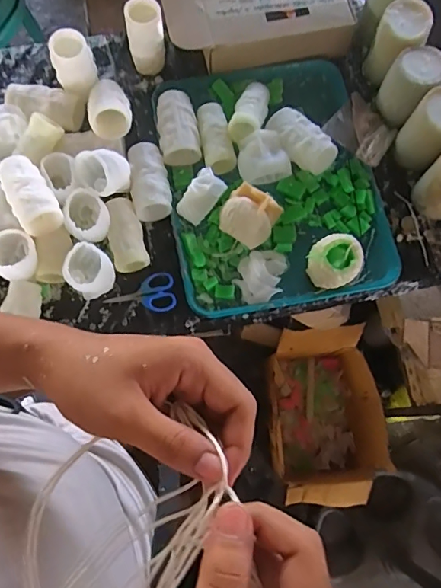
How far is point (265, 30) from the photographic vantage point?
784 millimetres

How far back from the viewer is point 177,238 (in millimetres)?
736

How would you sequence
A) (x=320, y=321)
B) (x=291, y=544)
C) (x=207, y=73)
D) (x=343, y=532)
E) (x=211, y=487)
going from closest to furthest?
(x=291, y=544) → (x=211, y=487) → (x=207, y=73) → (x=320, y=321) → (x=343, y=532)

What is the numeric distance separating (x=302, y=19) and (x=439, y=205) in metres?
0.40

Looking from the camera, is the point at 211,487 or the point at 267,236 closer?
the point at 211,487

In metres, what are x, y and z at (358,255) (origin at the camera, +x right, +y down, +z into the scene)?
(0.197, -0.055, 0.659)

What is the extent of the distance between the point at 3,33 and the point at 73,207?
80.9 cm

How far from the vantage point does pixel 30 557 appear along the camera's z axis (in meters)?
0.26

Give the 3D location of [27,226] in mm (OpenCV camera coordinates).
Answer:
(-288, -100, 680)

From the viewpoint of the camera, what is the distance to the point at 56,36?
0.71m

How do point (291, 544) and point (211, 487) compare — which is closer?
point (291, 544)

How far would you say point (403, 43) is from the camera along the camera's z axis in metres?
0.77

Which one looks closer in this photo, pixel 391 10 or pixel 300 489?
pixel 391 10

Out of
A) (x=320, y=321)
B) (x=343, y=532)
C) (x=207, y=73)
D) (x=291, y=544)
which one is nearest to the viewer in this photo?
(x=291, y=544)

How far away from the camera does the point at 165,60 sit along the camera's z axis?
84.3 cm

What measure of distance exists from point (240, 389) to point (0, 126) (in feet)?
2.21

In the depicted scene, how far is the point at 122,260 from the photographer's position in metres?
0.71

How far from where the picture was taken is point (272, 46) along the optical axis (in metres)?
0.80

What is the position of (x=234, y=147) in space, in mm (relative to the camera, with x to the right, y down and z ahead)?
(23, -243, 765)

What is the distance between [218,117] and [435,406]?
747 mm

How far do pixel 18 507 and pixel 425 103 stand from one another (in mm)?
757

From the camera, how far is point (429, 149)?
29.26 inches

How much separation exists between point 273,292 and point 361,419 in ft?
2.33
